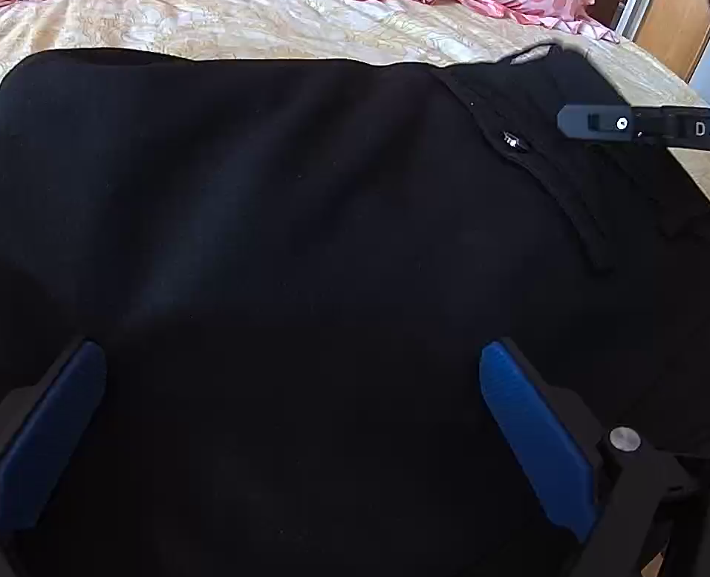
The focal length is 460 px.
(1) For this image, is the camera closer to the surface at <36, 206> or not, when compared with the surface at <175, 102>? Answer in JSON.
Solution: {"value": true}
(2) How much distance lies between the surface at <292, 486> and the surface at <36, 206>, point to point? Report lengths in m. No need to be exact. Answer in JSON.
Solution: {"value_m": 0.11}
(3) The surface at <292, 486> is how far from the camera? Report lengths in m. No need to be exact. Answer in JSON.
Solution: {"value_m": 0.10}
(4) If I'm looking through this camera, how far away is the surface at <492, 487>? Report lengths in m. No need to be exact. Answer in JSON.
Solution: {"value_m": 0.11}
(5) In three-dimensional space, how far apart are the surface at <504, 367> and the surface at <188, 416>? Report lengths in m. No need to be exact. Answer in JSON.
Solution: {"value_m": 0.08}
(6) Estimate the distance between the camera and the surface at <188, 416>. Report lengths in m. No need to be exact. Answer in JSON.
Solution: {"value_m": 0.10}
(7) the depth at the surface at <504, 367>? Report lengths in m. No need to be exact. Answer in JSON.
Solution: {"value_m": 0.11}
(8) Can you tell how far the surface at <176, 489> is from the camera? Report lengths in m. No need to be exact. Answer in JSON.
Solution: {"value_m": 0.09}
